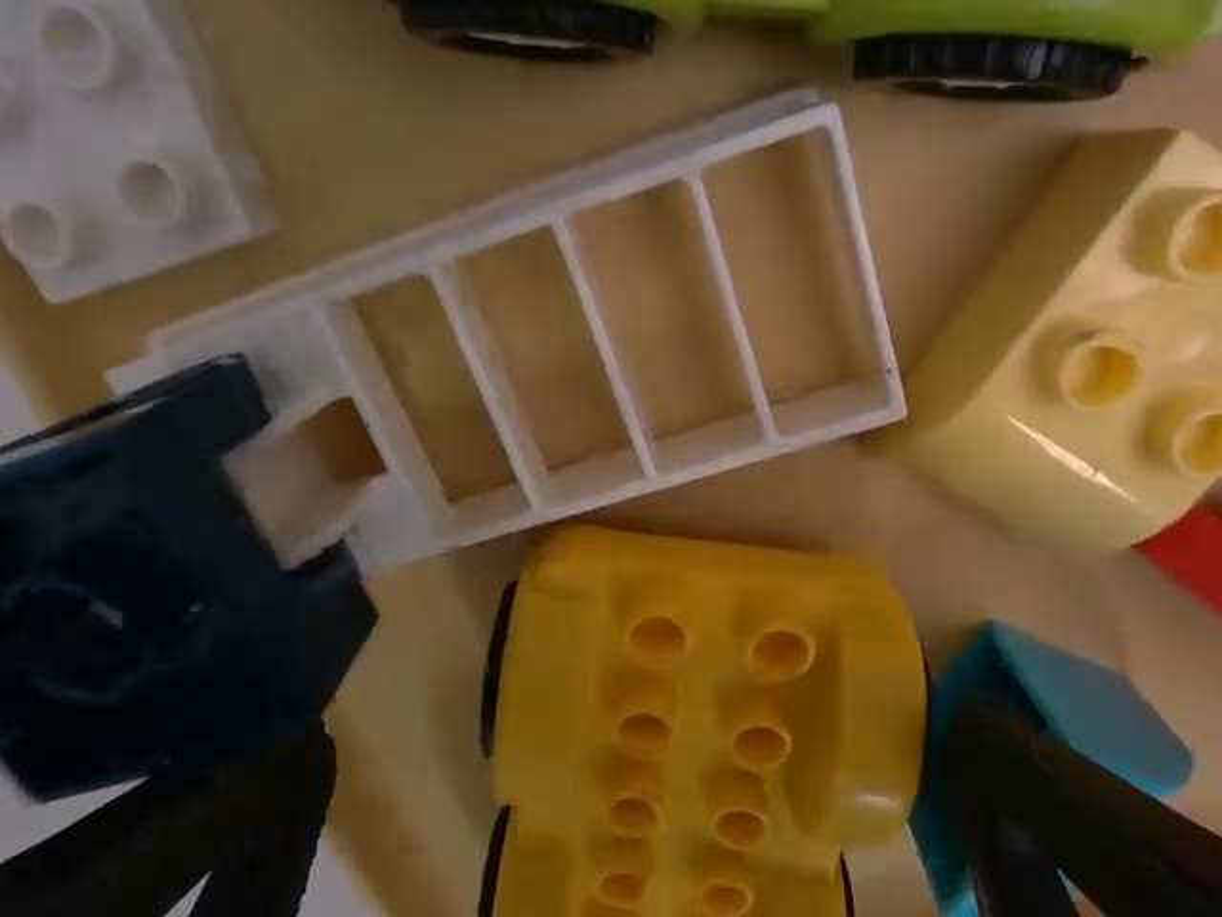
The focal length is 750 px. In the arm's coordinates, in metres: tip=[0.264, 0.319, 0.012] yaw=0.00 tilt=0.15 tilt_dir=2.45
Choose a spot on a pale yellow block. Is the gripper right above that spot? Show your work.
Pale yellow block: pixel (1022, 363)
Where the gripper would land: (636, 706)
Error right in the image ~ 0.044 m
Error up in the image ~ 0.046 m
Image right, in the arm's axes = (cos(yaw), sin(yaw)) = (cos(0.00), sin(0.00)) = (1.000, 0.000)
Image up, in the arm's axes = (-sin(yaw), cos(yaw)) = (0.000, 1.000)
Move = error right * image right + error up * image up = 0.044 * (1.000, 0.000) + 0.046 * (0.000, 1.000) = (0.044, 0.046) m
Target = tip + move = (0.264, 0.319) + (0.044, 0.046) = (0.308, 0.365) m
Distance to move = sqrt(0.044**2 + 0.046**2) = 0.064 m
Lined up (within 0.02 m)? 0.064 >= 0.02, so no
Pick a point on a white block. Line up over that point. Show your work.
White block: pixel (115, 115)
Where the gripper would land: (636, 706)
Error right in the image ~ -0.066 m
Error up in the image ~ 0.074 m
Image right, in the arm's axes = (cos(yaw), sin(yaw)) = (cos(0.00), sin(0.00)) = (1.000, 0.000)
Image up, in the arm's axes = (-sin(yaw), cos(yaw)) = (0.000, 1.000)
Move = error right * image right + error up * image up = -0.066 * (1.000, 0.000) + 0.074 * (0.000, 1.000) = (-0.066, 0.074) m
Target = tip + move = (0.264, 0.319) + (-0.066, 0.074) = (0.198, 0.393) m
Distance to move = sqrt((-0.066)**2 + 0.074**2) = 0.099 m
Lined up before moving (within 0.02 m)? 0.099 >= 0.02, so no
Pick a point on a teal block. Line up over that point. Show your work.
Teal block: pixel (1089, 707)
Where the gripper would land: (636, 706)
Error right in the image ~ 0.066 m
Error up in the image ~ -0.007 m
Image right, in the arm's axes = (cos(yaw), sin(yaw)) = (cos(0.00), sin(0.00)) = (1.000, 0.000)
Image up, in the arm's axes = (-sin(yaw), cos(yaw)) = (0.000, 1.000)
Move = error right * image right + error up * image up = 0.066 * (1.000, 0.000) + (-0.007) * (0.000, 1.000) = (0.066, -0.007) m
Target = tip + move = (0.264, 0.319) + (0.066, -0.007) = (0.330, 0.312) m
Distance to move = sqrt(0.066**2 + (-0.007)**2) = 0.066 m
Lined up before moving (within 0.02 m)? 0.066 >= 0.02, so no
